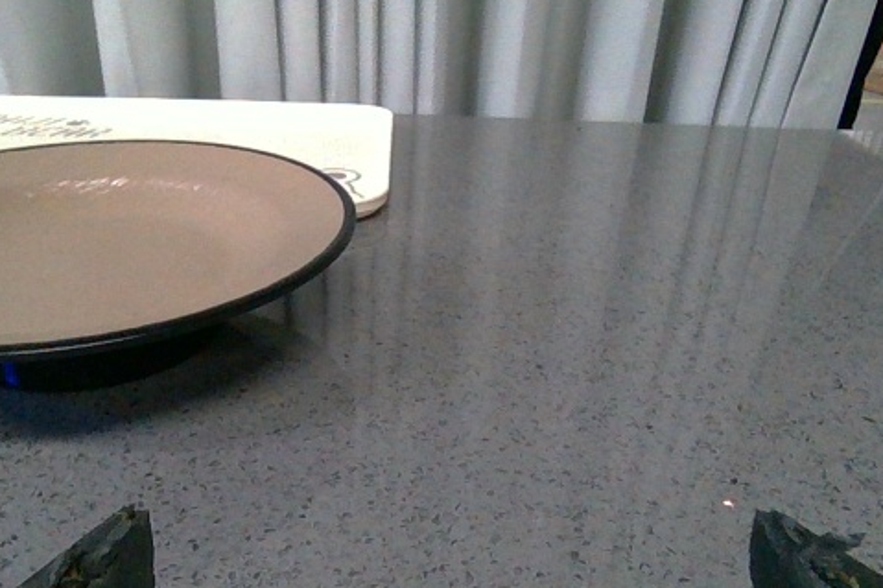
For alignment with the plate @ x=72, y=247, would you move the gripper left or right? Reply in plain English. Left, I think.
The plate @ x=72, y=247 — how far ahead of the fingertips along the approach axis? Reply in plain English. Something like 24.4 centimetres.
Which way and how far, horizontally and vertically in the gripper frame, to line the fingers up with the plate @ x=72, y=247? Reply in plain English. Move 14.9 centimetres to the left and 5.2 centimetres down.
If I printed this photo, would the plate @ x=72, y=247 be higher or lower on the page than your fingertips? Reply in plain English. In the photo, the plate @ x=72, y=247 appears higher than the fingertips.
